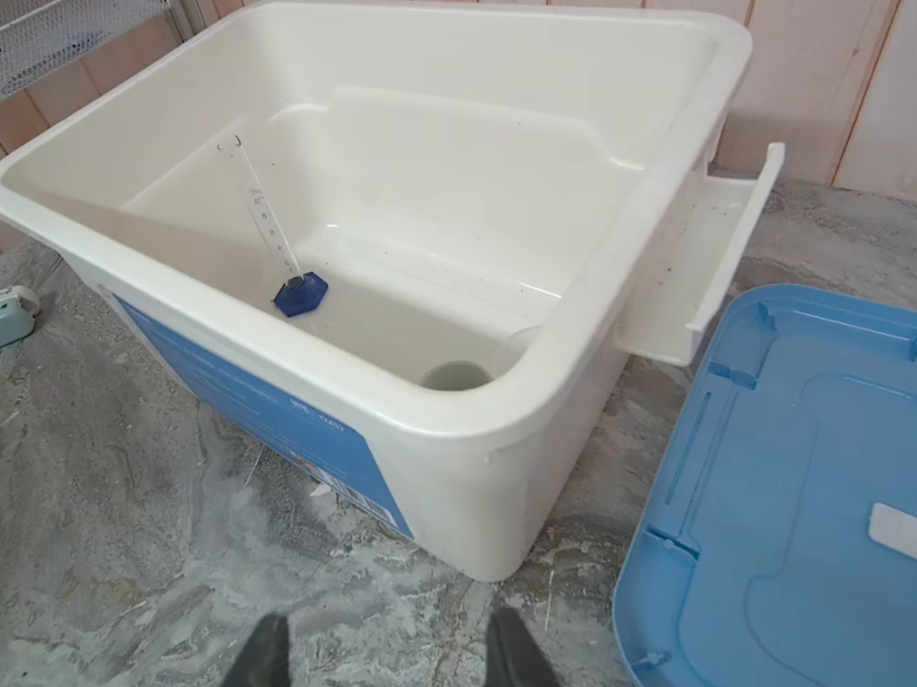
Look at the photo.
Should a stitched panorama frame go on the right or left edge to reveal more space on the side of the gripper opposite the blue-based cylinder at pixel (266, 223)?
Right.
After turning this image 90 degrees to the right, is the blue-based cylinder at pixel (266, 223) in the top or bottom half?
Top.
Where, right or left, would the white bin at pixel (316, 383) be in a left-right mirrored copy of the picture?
Right.
